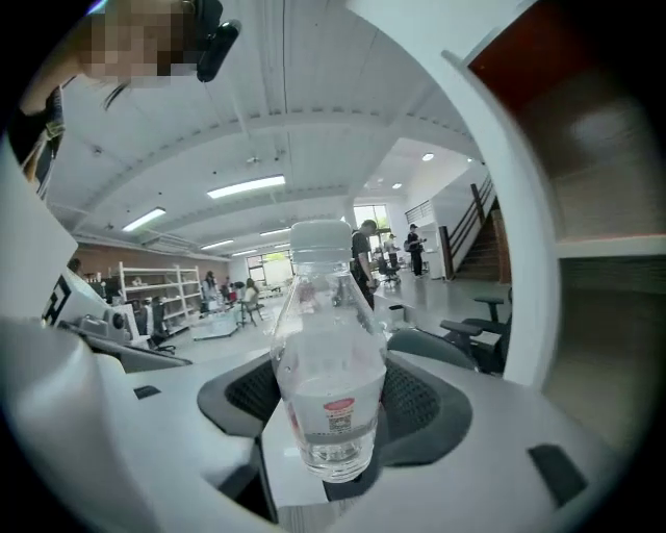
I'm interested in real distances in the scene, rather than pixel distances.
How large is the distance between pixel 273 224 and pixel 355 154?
130.04 inches

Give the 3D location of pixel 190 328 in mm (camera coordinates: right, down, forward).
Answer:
(-3142, 1264, 2664)

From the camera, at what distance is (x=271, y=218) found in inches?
166.76

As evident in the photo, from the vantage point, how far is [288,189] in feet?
10.296

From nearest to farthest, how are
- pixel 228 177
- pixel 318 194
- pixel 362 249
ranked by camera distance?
1. pixel 362 249
2. pixel 228 177
3. pixel 318 194

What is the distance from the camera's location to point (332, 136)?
5.974 feet

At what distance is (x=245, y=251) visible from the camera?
4.837 meters

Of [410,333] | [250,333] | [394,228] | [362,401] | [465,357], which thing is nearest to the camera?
[362,401]

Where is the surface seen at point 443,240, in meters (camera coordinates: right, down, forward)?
(2.644, -0.727, 3.234)

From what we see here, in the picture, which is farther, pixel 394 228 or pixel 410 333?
pixel 394 228

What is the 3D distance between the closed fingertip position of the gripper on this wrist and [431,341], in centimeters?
48.7

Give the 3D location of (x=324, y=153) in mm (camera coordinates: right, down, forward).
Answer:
(-135, -1908, 2181)

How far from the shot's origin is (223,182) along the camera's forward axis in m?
2.209

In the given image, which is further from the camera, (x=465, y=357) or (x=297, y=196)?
(x=297, y=196)

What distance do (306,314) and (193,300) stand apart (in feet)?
18.904

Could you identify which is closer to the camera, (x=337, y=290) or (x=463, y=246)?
(x=337, y=290)

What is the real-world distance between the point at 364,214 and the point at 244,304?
4.168m

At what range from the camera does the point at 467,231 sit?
3294 millimetres

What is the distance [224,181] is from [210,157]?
25.89 inches

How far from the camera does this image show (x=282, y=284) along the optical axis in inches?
197.86

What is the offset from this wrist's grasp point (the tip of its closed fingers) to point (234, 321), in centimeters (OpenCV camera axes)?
(-219.6, 106.4, 300.8)

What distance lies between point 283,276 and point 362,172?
3.814m

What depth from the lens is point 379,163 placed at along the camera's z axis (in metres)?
2.266

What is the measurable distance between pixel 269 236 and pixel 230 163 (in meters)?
3.134

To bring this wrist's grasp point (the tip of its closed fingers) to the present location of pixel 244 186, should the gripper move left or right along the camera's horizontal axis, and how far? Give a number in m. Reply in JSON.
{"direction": "left", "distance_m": 1.292}

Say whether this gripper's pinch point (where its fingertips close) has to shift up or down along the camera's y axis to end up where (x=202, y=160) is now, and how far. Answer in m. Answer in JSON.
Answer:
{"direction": "up", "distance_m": 1.616}

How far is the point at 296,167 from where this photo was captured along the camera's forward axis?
2396 mm
